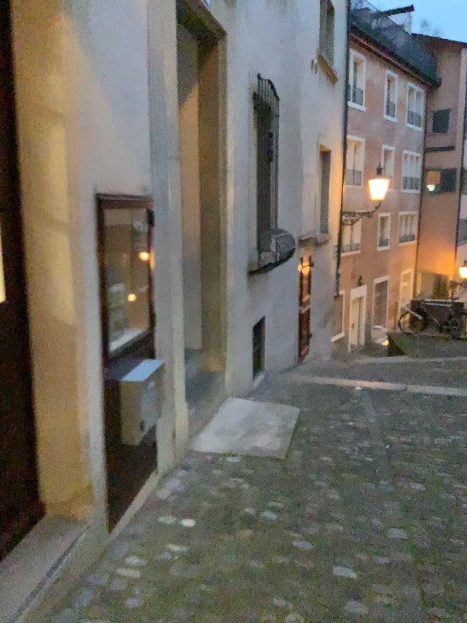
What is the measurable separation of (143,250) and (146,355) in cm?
56

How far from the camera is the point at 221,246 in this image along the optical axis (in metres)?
4.48

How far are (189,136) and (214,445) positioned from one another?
2308 mm

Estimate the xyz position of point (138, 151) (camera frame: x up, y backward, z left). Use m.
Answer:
(0.73, -2.49, 0.45)

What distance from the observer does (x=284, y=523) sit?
2.61m

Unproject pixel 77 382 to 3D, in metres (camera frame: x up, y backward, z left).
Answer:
(-0.30, -2.06, 0.61)

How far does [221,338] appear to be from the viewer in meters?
4.74

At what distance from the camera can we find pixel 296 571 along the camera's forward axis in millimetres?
2189

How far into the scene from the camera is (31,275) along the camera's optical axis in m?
1.94

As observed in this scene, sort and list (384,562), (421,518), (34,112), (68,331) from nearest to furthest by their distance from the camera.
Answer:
(34,112) → (68,331) → (384,562) → (421,518)

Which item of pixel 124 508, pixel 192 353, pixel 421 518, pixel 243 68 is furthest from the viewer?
pixel 243 68

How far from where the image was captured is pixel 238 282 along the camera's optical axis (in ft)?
16.0

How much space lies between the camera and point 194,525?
8.33 ft

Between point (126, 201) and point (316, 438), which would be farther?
point (316, 438)

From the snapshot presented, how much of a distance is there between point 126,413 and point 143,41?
1730 millimetres

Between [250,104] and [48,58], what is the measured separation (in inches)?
129

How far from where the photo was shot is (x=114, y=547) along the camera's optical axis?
90.7 inches

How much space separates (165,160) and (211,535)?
196 cm

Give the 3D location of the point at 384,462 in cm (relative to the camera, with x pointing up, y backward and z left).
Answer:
(-106, -351, -102)

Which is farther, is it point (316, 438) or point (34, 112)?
point (316, 438)

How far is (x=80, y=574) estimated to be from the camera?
205 centimetres

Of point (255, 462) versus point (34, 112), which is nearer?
point (34, 112)

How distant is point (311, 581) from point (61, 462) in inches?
44.3
